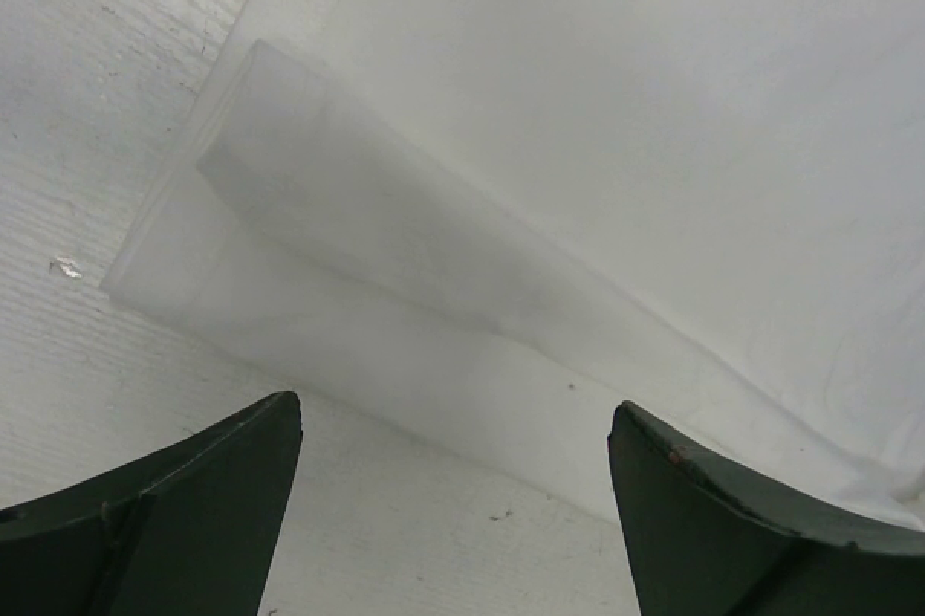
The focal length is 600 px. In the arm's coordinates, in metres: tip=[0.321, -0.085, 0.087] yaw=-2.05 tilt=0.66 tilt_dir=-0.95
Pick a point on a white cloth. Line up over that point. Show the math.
White cloth: pixel (511, 202)
Going straight down, the gripper lands at: (395, 332)
Error right in the picture ~ 0.042 m
Error up in the picture ~ 0.045 m
Picture right, in the arm's axes = (cos(yaw), sin(yaw)) = (cos(-2.05), sin(-2.05)) = (-0.461, -0.887)
Picture up, in the arm's axes = (-sin(yaw), cos(yaw)) = (0.887, -0.461)
Move = error right * picture right + error up * picture up = 0.042 * (-0.461, -0.887) + 0.045 * (0.887, -0.461) = (0.021, -0.058) m
Target = tip + move = (0.321, -0.085) + (0.021, -0.058) = (0.342, -0.143) m
Length of the move = sqrt(0.021**2 + (-0.058)**2) = 0.062 m
Lined up to begin with (within 0.02 m)? 0.062 >= 0.02, so no
